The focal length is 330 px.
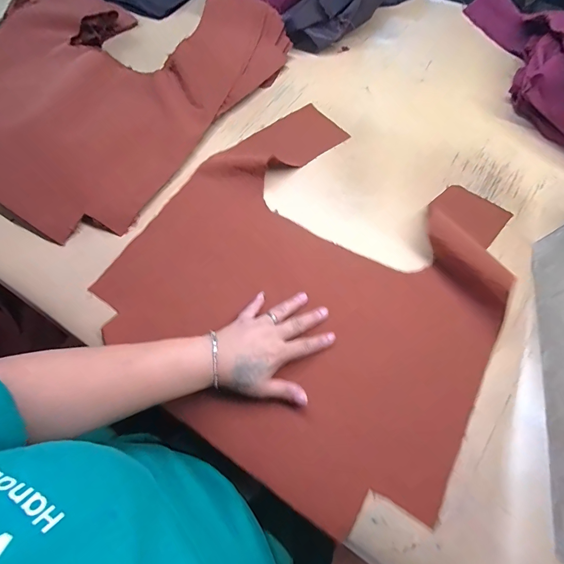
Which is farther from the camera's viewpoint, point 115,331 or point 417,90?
point 417,90

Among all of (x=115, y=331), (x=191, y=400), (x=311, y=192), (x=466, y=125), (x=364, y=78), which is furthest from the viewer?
(x=364, y=78)

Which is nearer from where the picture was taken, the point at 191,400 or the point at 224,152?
the point at 191,400

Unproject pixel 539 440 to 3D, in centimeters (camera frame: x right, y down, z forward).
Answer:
(25.8, 16.0, 34.8)

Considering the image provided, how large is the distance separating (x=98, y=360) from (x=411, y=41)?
30.05 inches

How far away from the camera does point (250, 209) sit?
481 mm

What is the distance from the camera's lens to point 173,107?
516mm

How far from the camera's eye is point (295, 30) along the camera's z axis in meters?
0.591

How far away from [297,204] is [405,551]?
40.5 cm

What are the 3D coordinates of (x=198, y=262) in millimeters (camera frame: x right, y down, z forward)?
(-115, -27, 448)

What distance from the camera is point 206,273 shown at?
44.5cm

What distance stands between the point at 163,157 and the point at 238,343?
319 mm

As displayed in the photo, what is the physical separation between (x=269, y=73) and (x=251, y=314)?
0.461 m

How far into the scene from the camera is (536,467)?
13.36 inches

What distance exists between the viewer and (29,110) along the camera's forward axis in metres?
0.513

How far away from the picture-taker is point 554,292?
1.272 ft

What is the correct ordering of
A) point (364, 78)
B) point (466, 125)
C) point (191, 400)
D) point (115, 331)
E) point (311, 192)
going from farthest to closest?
point (364, 78) > point (466, 125) > point (311, 192) > point (115, 331) > point (191, 400)

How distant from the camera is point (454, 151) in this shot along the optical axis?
20.57 inches

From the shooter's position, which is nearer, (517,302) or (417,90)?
(517,302)

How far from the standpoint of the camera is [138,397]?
0.977 feet

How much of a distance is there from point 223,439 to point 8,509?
0.213m

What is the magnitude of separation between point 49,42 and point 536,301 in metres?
0.884

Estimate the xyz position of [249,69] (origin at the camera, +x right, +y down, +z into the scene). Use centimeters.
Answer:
(-5.9, -37.4, 58.2)
